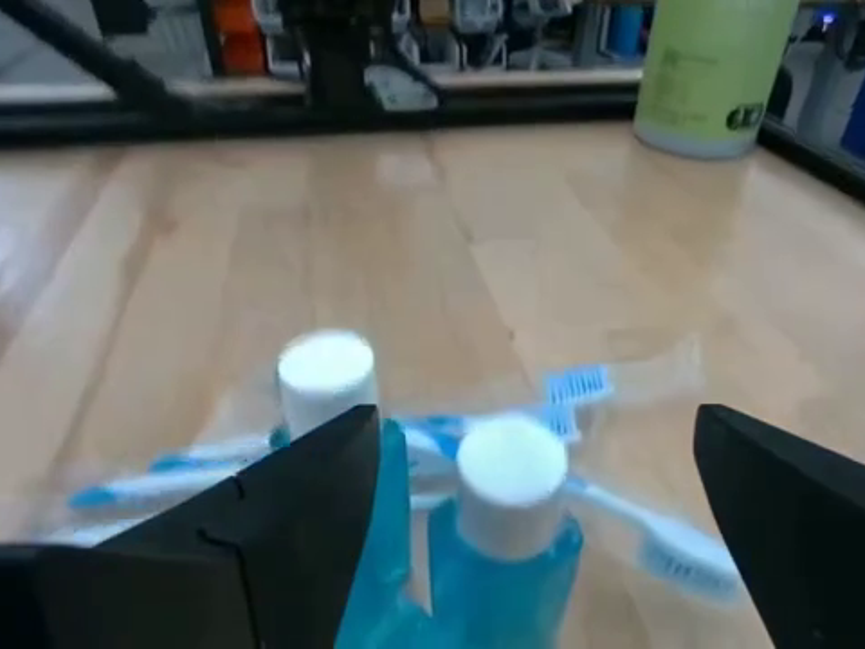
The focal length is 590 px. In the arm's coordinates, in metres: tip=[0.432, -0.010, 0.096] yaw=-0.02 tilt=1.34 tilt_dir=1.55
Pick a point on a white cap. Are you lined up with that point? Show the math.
White cap: pixel (510, 453)
Where the gripper would land, going straight down: (532, 467)
Error right in the image ≈ -0.004 m
Error up in the image ≈ 0.004 m
Image right, in the arm's axes = (cos(yaw), sin(yaw)) = (cos(-0.02), sin(-0.02)) = (1.000, -0.020)
Image up, in the arm's axes = (-sin(yaw), cos(yaw)) = (0.020, 1.000)
Move = error right × image right + error up × image up = -0.004 × (1.000, -0.020) + 0.004 × (0.020, 1.000) = (-0.004, 0.004) m
Target = tip + move = (0.432, -0.010) + (-0.004, 0.004) = (0.428, -0.006) m
Length of the move = √((-0.004)² + 0.004²) = 0.006 m
Lined up (within 0.02 m)? 0.006 < 0.02, so yes
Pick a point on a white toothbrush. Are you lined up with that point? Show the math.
White toothbrush: pixel (683, 556)
Where the gripper would land, going straight down: (532, 467)
Error right in the image ≈ 0.050 m
Error up in the image ≈ 0.024 m, ignoring height (the point only appears below the landing spot because of the viewpoint)
Image right, in the arm's axes = (cos(yaw), sin(yaw)) = (cos(-0.02), sin(-0.02)) = (1.000, -0.020)
Image up, in the arm's axes = (-sin(yaw), cos(yaw)) = (0.020, 1.000)
Move = error right × image right + error up × image up = 0.050 × (1.000, -0.020) + 0.024 × (0.020, 1.000) = (0.050, 0.023) m
Target = tip + move = (0.432, -0.010) + (0.050, 0.023) = (0.482, 0.013) m
Length of the move = √(0.050² + 0.023²) = 0.055 m
Lined up (within 0.02 m)? 0.055 ≥ 0.02, so no
